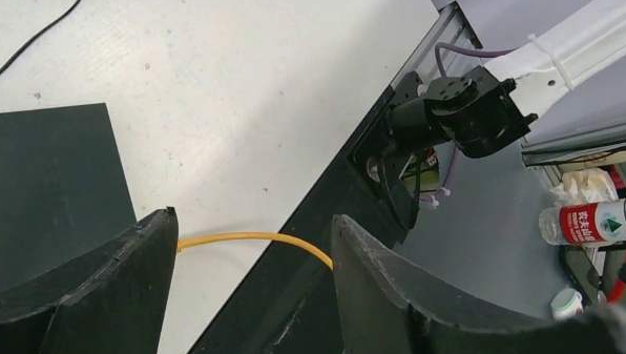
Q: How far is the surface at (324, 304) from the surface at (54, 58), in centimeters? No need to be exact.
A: 33cm
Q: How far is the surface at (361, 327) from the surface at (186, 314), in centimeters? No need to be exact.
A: 29cm
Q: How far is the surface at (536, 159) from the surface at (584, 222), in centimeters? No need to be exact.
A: 13cm
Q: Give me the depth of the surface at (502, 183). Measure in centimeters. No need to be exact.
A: It's roughly 76cm from the lens.
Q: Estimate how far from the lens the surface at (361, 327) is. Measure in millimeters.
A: 100mm, roughly.
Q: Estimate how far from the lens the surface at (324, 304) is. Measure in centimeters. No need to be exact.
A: 46cm from the camera.
